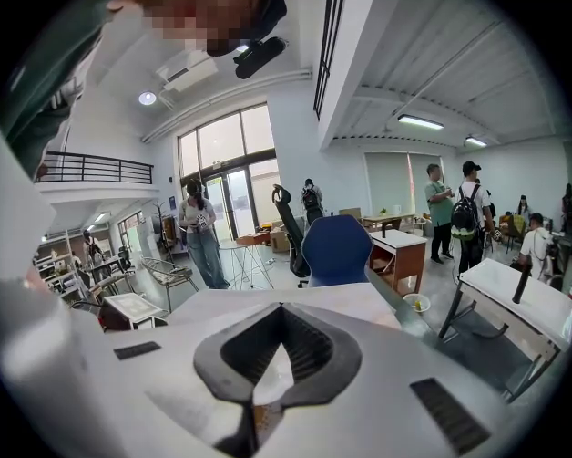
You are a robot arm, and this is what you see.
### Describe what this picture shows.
A wide, fisheye view from a gripper shows a bright, white-walled room with tables, chairs, tall windows and several people standing around.

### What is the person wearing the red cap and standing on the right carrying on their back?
The cap is black, not red, and the person is carrying a dark backpack.

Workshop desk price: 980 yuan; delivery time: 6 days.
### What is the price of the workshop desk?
The workshop desk costs 980 yuan.

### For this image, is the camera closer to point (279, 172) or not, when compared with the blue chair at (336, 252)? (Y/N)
N

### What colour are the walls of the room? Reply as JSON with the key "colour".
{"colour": "white"}

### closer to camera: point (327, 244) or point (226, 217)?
I'd say point (327, 244).

